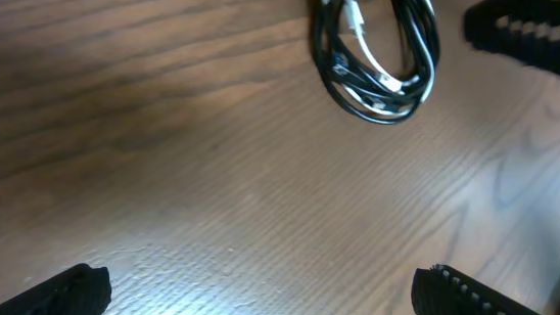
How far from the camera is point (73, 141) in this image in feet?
0.507

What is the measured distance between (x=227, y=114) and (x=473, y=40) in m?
0.131

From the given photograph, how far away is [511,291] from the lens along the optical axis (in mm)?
334

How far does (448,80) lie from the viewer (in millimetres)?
324

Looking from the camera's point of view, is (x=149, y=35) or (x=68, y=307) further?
(x=149, y=35)

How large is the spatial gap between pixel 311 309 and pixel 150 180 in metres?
0.129

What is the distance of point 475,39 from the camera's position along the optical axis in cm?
15.9

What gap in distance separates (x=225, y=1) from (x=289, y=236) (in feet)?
0.504

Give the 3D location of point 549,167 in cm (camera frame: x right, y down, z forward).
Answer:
(32.2, 1.2, 40.9)

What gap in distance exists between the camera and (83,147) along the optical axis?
15.7 cm

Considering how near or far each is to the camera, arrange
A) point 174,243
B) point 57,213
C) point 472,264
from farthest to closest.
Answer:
point 472,264 > point 174,243 > point 57,213

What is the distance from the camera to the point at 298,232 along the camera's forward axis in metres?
0.215

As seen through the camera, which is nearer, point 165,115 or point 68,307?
point 68,307

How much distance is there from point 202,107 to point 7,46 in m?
0.095

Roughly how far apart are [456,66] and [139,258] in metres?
0.328

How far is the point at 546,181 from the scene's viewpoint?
0.400 m

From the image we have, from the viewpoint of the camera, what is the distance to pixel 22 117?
0.477ft

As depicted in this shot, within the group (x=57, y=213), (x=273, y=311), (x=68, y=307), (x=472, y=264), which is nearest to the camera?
(x=68, y=307)

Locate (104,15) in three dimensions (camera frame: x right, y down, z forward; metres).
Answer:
(-0.092, -0.074, 0.170)

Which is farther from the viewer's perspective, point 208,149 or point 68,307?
point 208,149

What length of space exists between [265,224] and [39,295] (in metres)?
0.141

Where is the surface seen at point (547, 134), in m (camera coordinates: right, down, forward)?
(0.324, -0.028, 0.417)

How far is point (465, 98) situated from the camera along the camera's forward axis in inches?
13.21
